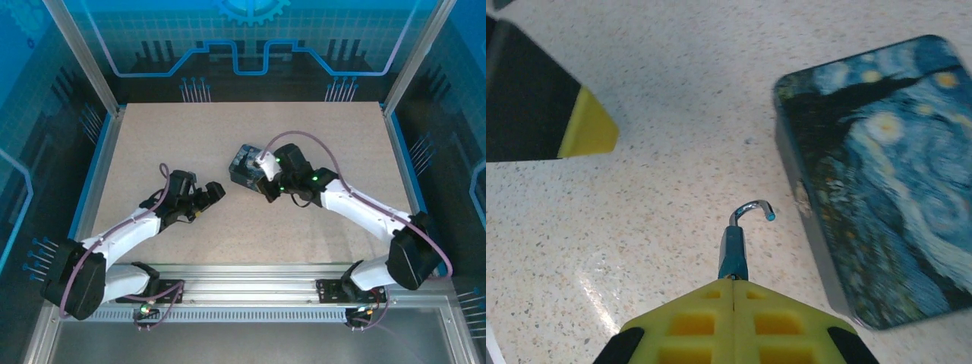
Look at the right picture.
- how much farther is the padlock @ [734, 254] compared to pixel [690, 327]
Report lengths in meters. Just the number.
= 0.030
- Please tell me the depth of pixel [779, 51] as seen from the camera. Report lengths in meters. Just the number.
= 0.311
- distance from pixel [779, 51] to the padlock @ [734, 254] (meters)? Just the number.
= 0.271
